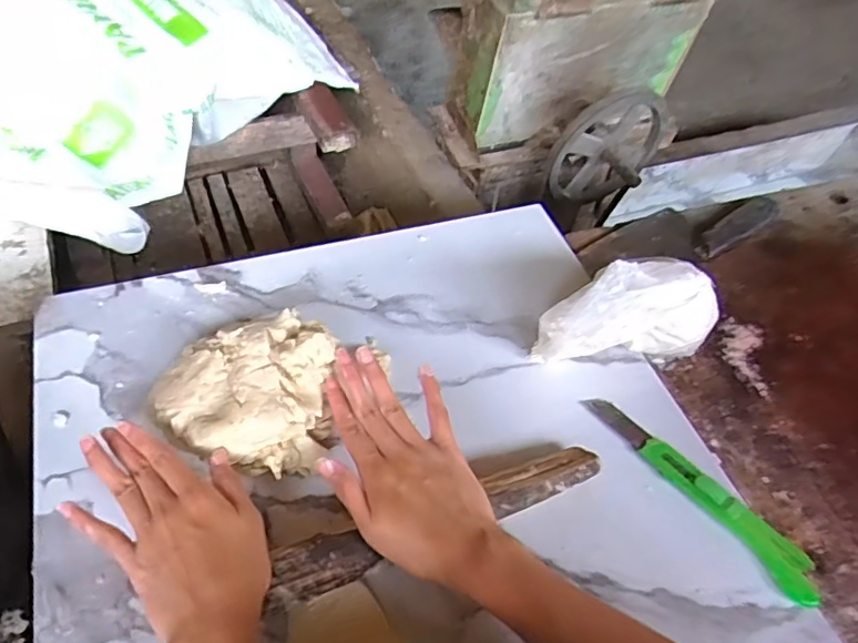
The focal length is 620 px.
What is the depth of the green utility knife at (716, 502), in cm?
47.0
